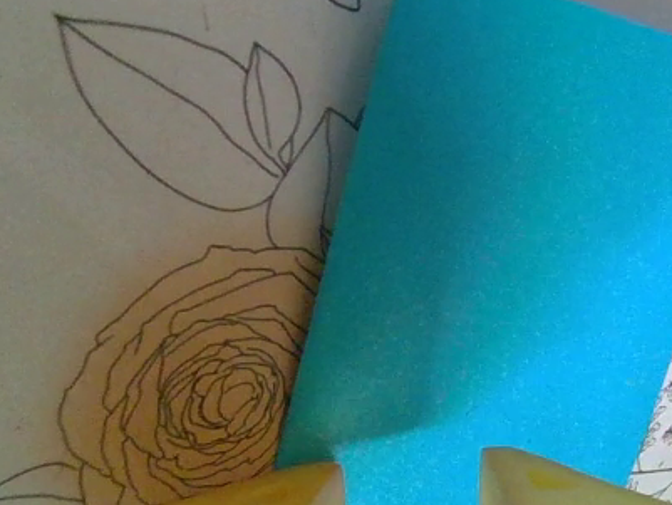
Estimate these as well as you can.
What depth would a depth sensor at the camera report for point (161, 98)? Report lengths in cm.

6.2cm

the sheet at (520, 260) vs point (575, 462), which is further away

point (575, 462)

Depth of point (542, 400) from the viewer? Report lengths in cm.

10.8cm

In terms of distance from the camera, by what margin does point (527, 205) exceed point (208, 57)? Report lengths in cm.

2.6cm

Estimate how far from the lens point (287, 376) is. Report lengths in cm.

8.2cm

